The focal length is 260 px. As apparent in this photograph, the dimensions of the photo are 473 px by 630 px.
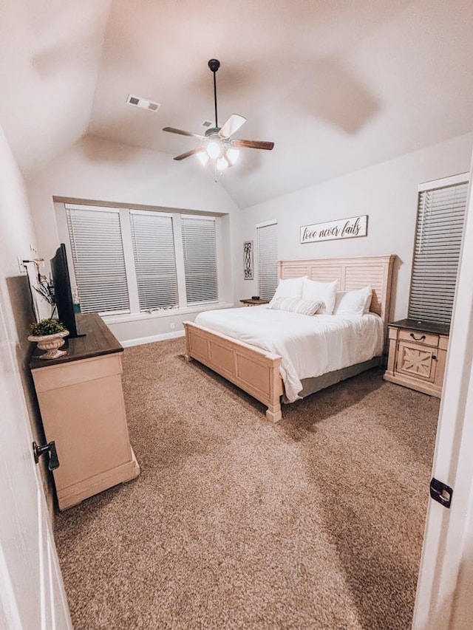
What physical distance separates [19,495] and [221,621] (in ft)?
3.76

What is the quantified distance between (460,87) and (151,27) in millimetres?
2661

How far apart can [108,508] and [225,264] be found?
495cm

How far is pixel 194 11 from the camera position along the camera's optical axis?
1926 millimetres

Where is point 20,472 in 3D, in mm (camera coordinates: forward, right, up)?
(534, -445, -324)

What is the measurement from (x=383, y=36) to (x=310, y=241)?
249 cm

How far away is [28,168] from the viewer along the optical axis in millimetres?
3062

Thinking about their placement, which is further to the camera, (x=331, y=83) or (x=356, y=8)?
(x=331, y=83)

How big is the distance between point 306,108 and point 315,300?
2.28 metres

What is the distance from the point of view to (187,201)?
4875 millimetres

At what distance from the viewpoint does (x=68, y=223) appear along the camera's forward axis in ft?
13.4

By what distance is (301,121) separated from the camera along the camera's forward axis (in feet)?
10.4

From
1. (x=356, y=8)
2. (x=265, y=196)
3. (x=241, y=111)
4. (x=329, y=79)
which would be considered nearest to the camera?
(x=356, y=8)

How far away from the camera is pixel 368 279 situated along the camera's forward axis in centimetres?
356

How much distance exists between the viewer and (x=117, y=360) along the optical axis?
1.65 m

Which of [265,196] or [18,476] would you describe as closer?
[18,476]

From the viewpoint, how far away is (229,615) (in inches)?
42.6

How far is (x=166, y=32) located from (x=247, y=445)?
3.40 meters

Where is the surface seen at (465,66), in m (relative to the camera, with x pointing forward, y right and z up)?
(2.12, 1.87, 2.03)

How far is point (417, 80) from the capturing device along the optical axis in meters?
2.33

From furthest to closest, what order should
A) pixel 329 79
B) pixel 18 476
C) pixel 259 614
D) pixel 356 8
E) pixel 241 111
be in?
1. pixel 241 111
2. pixel 329 79
3. pixel 356 8
4. pixel 259 614
5. pixel 18 476

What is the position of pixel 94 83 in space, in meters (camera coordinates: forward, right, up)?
(2.54, -1.39, 2.27)

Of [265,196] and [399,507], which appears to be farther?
[265,196]
